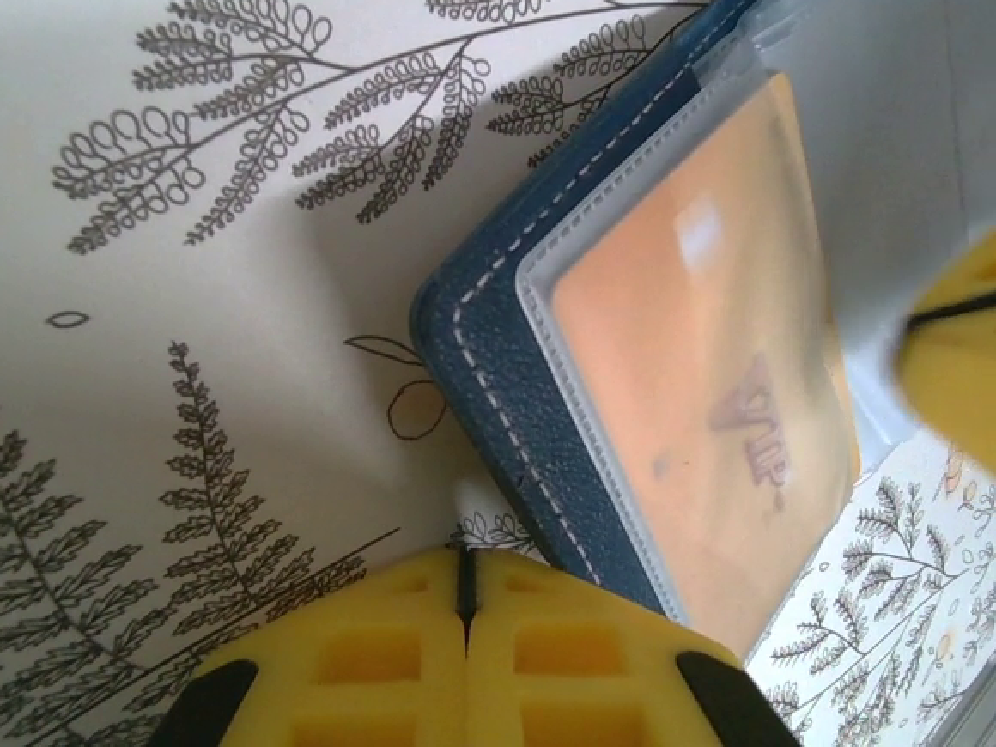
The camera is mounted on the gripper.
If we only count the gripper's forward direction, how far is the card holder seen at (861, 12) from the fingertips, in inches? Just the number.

2.0

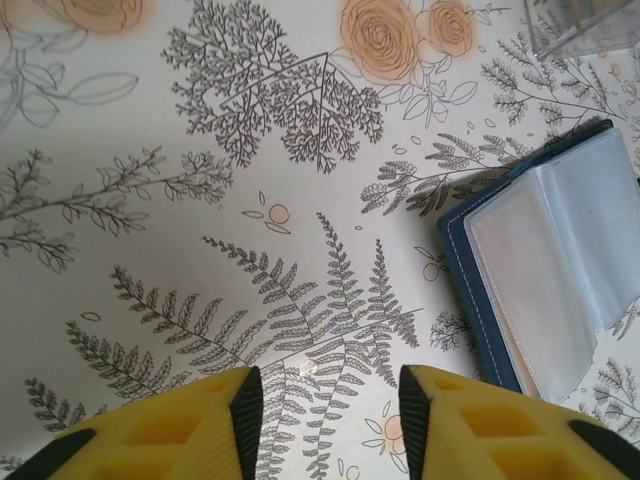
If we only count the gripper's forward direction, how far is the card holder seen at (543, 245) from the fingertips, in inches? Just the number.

4.0

